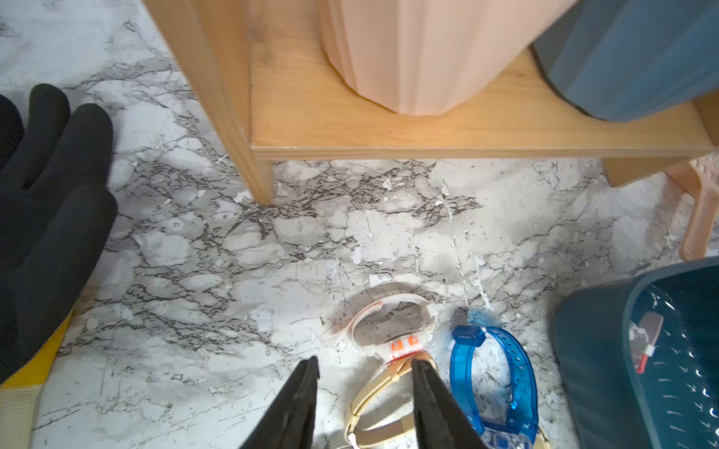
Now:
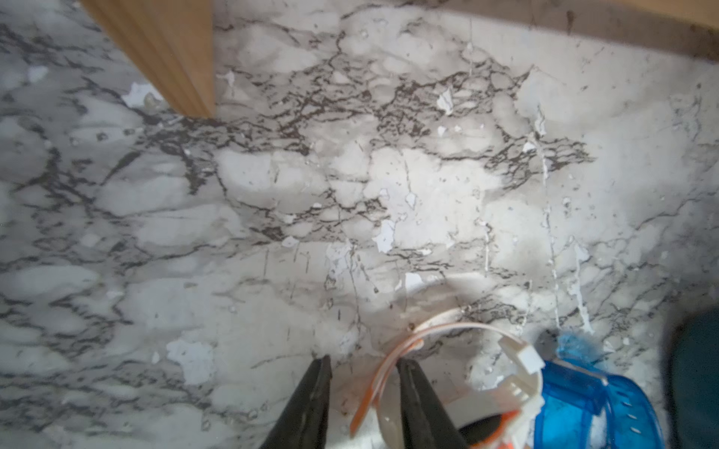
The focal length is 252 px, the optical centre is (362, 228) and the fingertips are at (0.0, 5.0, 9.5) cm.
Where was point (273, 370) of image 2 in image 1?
[300, 326]
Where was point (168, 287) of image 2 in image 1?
[251, 283]
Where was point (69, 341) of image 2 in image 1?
[209, 308]
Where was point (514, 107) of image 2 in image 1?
[428, 182]
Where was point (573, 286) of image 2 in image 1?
[476, 280]
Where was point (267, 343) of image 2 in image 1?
[297, 311]
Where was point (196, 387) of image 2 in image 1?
[263, 333]
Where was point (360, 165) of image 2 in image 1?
[342, 220]
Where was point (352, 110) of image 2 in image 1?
[338, 193]
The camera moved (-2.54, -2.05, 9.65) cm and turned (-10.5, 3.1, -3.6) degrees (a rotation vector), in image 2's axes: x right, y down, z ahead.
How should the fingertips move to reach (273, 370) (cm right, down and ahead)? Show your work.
Match in image 1: (300, 326)
Lens distortion: small
Corrected for the turn = (300, 326) rotated by (10.5, -3.1, 3.6) degrees = (284, 273)
Shift in y = 273 - 370 = -97 px
Pixels from centre = 273 - 228 = 45 px
Depth = (focal length · move down - pixels from centre · move ahead) / shift = (252 · (-2.05) - 45 · 9.65) / (-97) = (-516.6 - 434.25) / (-97) = -950.85 / (-97) = 9.8 cm
Right of the camera ≈ -3.5 cm
Down from the camera ≈ 5.2 cm
Offset = (right, down, depth) - fingertips = (-3.5, 5.2, 9.8) - (0.0, 5.0, 9.5) = (-3.5, 0.2, 0.3) cm
Between the fingers? maybe
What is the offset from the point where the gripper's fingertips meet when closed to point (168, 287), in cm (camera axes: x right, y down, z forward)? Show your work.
Match in image 1: (251, 283)
Lens distortion: small
Corrected for the turn = (251, 283) rotated by (10.5, -3.1, 3.6) degrees = (235, 229)
Shift in x = 235 - 168 = 67 px
Pixels from centre = 235 - 362 = -127 px
Depth = (focal length · move right - pixels from centre · move ahead) / shift = (252 · (-2.54) - (-127) · 9.65) / 67 = (-640.08 - (-1225.55)) / 67 = 585.47 / 67 = 8.7 cm
Right of the camera ≈ -6.7 cm
Down from the camera ≈ 1.9 cm
Offset = (right, down, depth) - fingertips = (-6.7, 1.9, 8.7) - (0.0, 5.0, 9.5) = (-6.7, -3.1, -0.8) cm
Between the fingers? no
